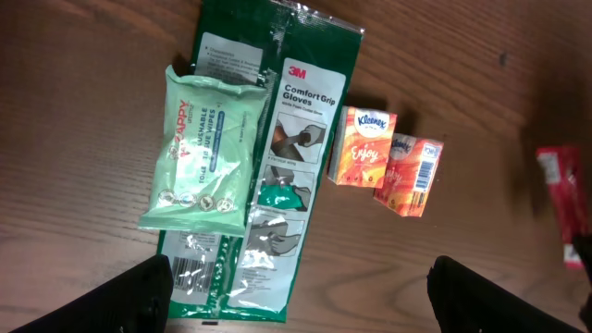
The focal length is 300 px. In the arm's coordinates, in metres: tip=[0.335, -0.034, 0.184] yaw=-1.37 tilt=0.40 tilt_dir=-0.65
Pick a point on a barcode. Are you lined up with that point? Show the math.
Barcode: pixel (191, 271)
Going straight down, the gripper lands at: (237, 170)
Gap right in the picture ≈ -0.042 m
Gap up in the picture ≈ -0.097 m
Picture right, in the arm's axes = (cos(yaw), sin(yaw)) = (cos(-1.37), sin(-1.37)) = (0.199, -0.980)
Picture up, in the arm's axes = (-sin(yaw), cos(yaw)) = (0.980, 0.199)
Move = gap right * picture right + gap up * picture up = -0.042 * (0.199, -0.980) + (-0.097) * (0.980, 0.199) = (-0.103, 0.022) m
New position = tip + move = (0.335, -0.034) + (-0.103, 0.022) = (0.232, -0.012) m
Distance to move = sqrt((-0.103)^2 + 0.022^2) = 0.105 m
Lined up (within 0.02 m)? 0.105 >= 0.02, so no
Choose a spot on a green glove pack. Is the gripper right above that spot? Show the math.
Green glove pack: pixel (272, 45)
Going straight down, the gripper lands at: (237, 170)
Gap right in the picture ≈ 0.033 m
Gap up in the picture ≈ 0.102 m
Picture right, in the arm's axes = (cos(yaw), sin(yaw)) = (cos(-1.37), sin(-1.37)) = (0.199, -0.980)
Picture up, in the arm's axes = (-sin(yaw), cos(yaw)) = (0.980, 0.199)
Move = gap right * picture right + gap up * picture up = 0.033 * (0.199, -0.980) + 0.102 * (0.980, 0.199) = (0.107, -0.012) m
New position = tip + move = (0.335, -0.034) + (0.107, -0.012) = (0.442, -0.046) m
Distance to move = sqrt(0.107^2 + (-0.012)^2) = 0.108 m
Lined up (within 0.02 m)? 0.108 >= 0.02, so no
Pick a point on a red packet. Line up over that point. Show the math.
Red packet: pixel (558, 158)
Going straight down, the gripper lands at: (237, 170)
Gap right in the picture ≈ 0.344 m
Gap up in the picture ≈ 0.001 m
Picture right, in the arm's axes = (cos(yaw), sin(yaw)) = (cos(-1.37), sin(-1.37)) = (0.199, -0.980)
Picture up, in the arm's axes = (-sin(yaw), cos(yaw)) = (0.980, 0.199)
Move = gap right * picture right + gap up * picture up = 0.344 * (0.199, -0.980) + 0.001 * (0.980, 0.199) = (0.069, -0.337) m
New position = tip + move = (0.335, -0.034) + (0.069, -0.337) = (0.404, -0.371) m
Distance to move = sqrt(0.069^2 + (-0.337)^2) = 0.344 m
Lined up already (within 0.02 m)? 0.344 >= 0.02, so no
